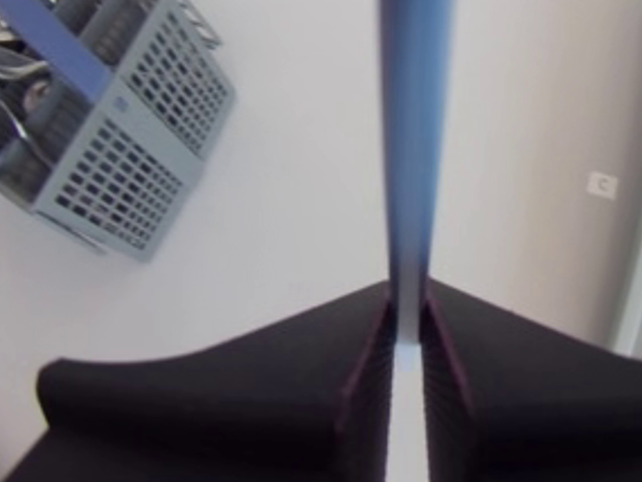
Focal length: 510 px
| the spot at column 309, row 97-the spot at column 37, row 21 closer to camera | the spot at column 37, row 21 |
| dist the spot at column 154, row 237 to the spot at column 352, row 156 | 14.5 cm |
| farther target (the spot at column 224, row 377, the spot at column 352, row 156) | the spot at column 352, row 156 |
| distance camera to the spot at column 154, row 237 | 33.6 cm |
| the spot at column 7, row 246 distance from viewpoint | 39.1 cm |
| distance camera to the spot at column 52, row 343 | 35.1 cm |
